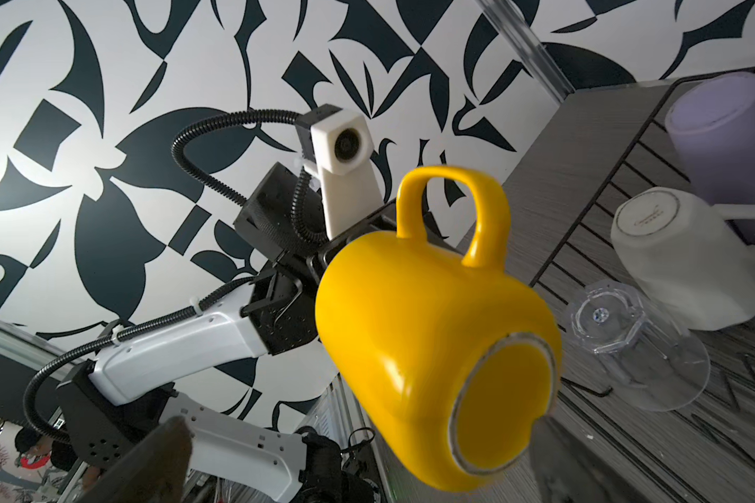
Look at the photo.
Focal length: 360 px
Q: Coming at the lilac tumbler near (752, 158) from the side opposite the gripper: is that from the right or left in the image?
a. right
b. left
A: a
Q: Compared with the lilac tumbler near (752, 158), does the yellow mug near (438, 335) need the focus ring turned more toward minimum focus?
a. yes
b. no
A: a
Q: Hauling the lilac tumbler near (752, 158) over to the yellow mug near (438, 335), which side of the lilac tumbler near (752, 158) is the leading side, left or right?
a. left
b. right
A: a
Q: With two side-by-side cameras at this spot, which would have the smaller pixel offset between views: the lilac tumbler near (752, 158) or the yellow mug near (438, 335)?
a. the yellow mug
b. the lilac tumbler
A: b
